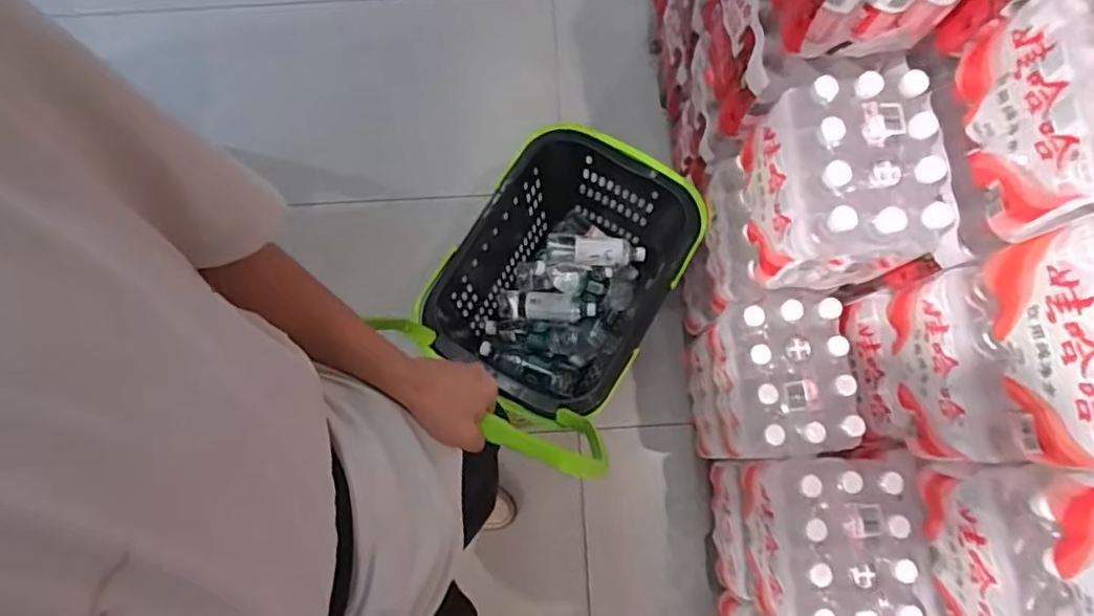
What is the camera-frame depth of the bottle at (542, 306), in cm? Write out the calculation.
Edges: (498, 304), (598, 308)
True span across the view ≈ 23.0 cm
Apparent span = √((598 - 498)² + (308 - 304)²) = 100 px
Focal length ≈ 640 px
Depth = focal length · true span / apparent span = 640 · 23.0 / 100 = 147.2 cm
